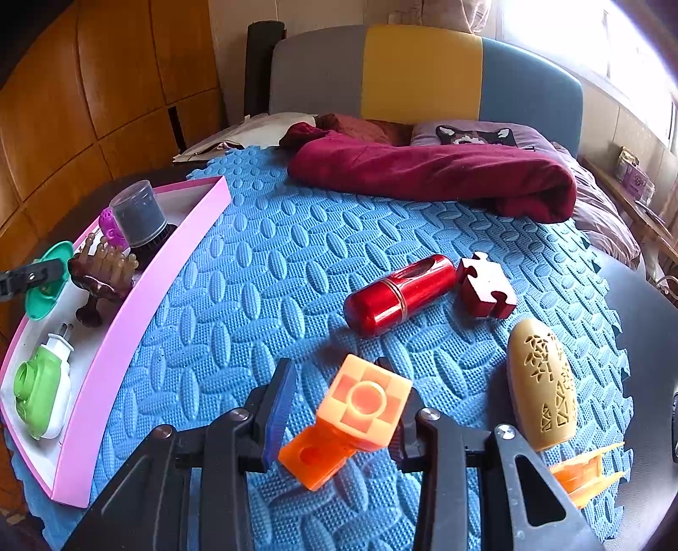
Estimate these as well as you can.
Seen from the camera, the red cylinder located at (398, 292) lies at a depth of 126 mm.
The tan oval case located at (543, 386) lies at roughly 86 mm from the camera.
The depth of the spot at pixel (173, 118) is 821 mm.
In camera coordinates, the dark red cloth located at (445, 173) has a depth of 206 mm.
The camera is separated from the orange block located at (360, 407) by 76 mm.
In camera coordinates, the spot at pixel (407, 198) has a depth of 229 mm.
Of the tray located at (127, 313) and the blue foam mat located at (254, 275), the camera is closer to the tray.
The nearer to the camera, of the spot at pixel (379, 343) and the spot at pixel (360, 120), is the spot at pixel (379, 343).
